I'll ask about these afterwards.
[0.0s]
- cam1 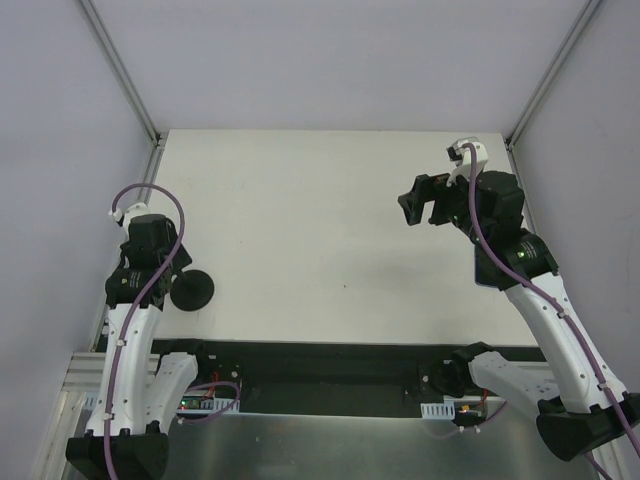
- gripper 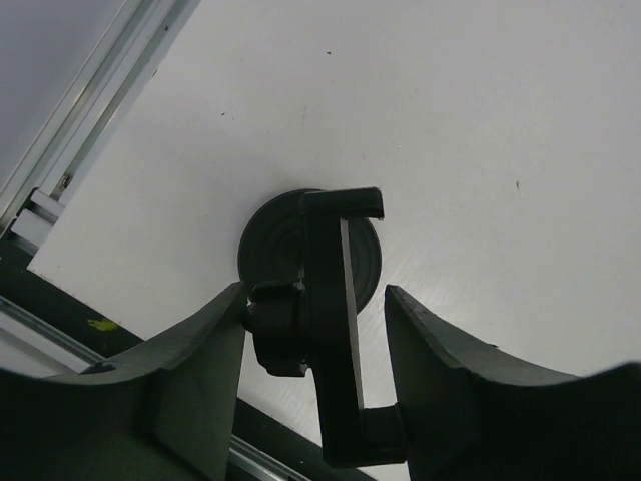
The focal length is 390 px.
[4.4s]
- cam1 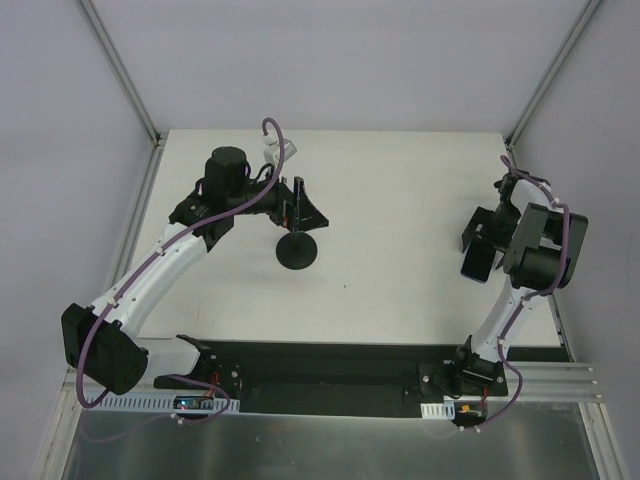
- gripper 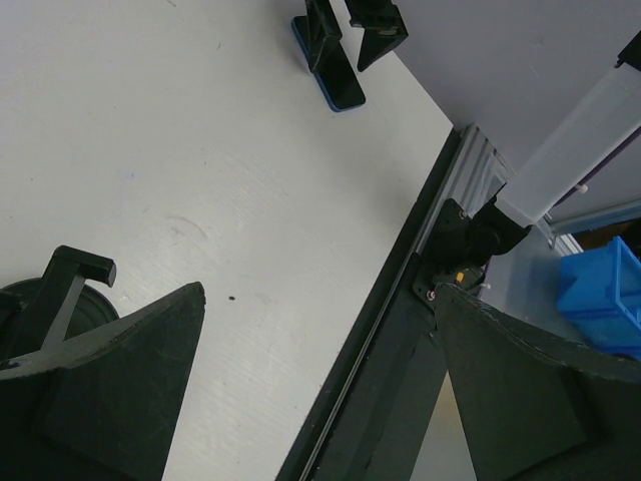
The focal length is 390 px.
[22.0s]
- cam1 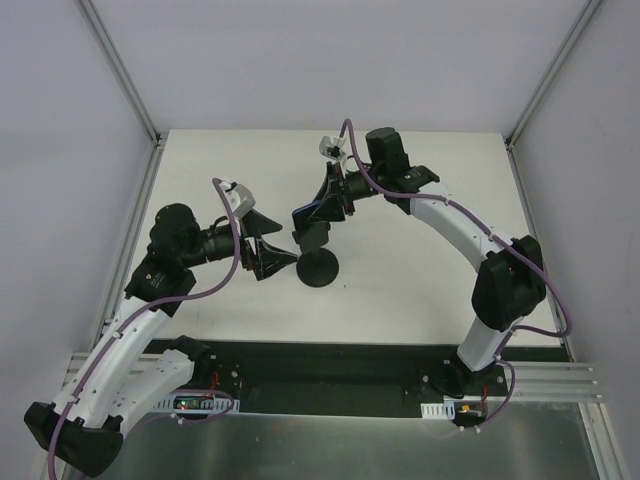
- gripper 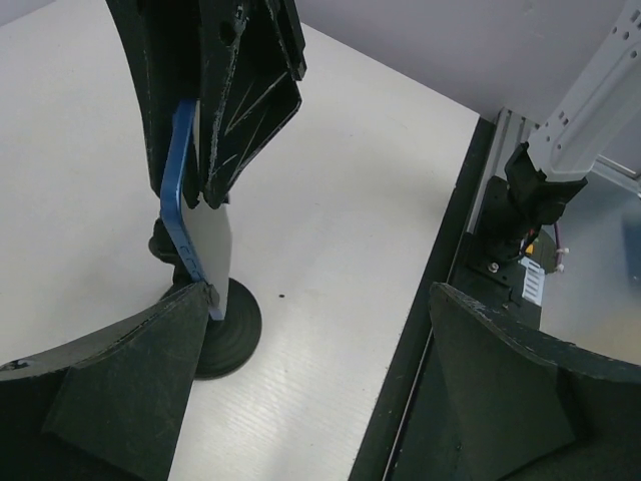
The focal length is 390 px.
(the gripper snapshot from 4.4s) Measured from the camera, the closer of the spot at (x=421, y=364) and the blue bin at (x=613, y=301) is the spot at (x=421, y=364).
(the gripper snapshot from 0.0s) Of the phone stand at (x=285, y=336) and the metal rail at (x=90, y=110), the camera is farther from the metal rail.
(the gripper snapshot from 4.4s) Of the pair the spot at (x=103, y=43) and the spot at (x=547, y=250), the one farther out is the spot at (x=547, y=250).
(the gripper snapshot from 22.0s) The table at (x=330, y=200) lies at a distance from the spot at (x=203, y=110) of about 36.7 centimetres.
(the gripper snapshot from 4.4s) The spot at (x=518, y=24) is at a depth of 61.0 centimetres.
